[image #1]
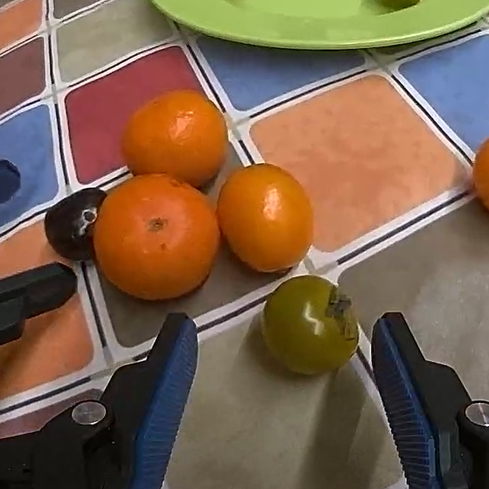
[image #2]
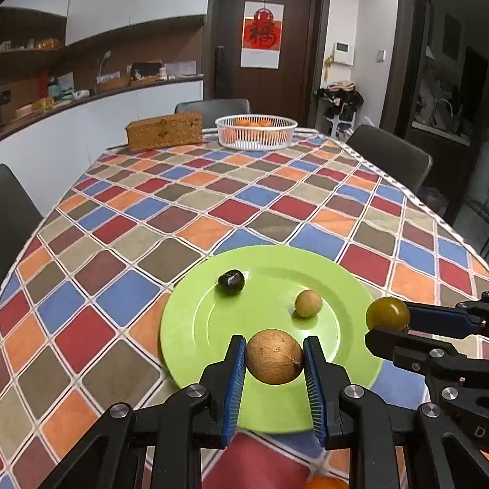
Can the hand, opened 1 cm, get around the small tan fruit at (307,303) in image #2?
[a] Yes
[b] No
[b] No
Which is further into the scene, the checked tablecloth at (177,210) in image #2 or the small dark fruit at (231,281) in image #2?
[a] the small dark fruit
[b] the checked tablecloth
[b] the checked tablecloth
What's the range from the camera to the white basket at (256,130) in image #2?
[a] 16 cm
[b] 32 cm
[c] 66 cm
[c] 66 cm
